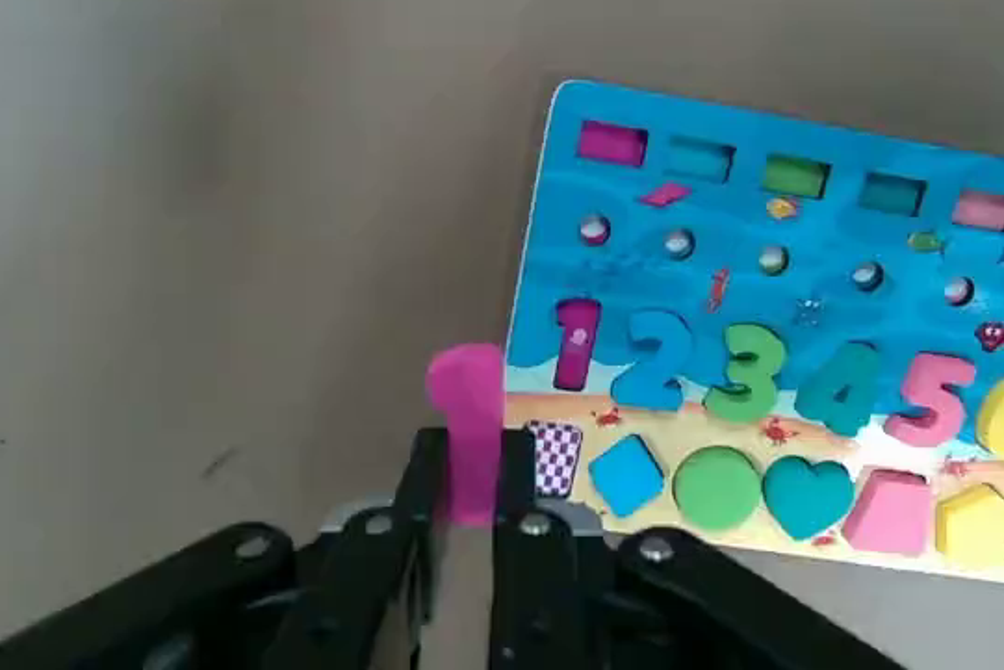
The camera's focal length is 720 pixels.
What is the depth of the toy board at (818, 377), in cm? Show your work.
Real size ≈ 17.3 cm
Edges: (795, 554), (852, 131)
Size in the image = √((852 - 795)² + (554 - 131)²) = 427 px
Distance = focal length · real size / size in the image = 720 · 17.3 / 427 = 29.2 cm
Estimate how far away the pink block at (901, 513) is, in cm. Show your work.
Real size ≈ 3.2 cm
Edges: (854, 506), (930, 518)
Size in the image = √((930 - 854)² + (518 - 506)²) = 77 px
Distance = focal length · real size / size in the image = 720 · 3.2 / 77 = 29.9 cm
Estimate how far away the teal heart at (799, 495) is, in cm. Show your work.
Real size ≈ 3.4 cm
Edges: (771, 510), (847, 471)
Size in the image = √((847 - 771)² + (510 - 471)²) = 85 px
Distance = focal length · real size / size in the image = 720 · 3.4 / 85 = 28.8 cm
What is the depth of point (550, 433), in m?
0.28
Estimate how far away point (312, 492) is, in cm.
28.8
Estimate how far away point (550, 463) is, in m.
0.28
